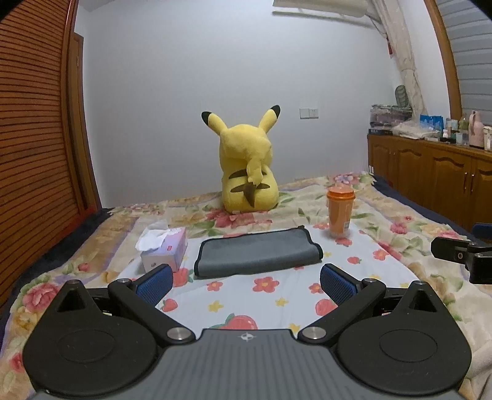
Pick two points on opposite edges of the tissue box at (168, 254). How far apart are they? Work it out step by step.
Real size ~ 7.5 cm
Endpoints: (161, 244), (178, 270)
Size in the image = sqrt((178 - 161)**2 + (270 - 244)**2) = 31 px
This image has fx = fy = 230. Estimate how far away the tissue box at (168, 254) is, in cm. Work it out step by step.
Distance from the camera = focal length * real size / size in the image = 230 * 7.5 / 31 = 55.6 cm
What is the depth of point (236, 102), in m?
1.710
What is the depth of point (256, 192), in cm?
87.8
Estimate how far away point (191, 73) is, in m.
1.579
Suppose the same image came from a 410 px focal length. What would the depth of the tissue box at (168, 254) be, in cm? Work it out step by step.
Distance from the camera = focal length * real size / size in the image = 410 * 7.5 / 31 = 99.2 cm
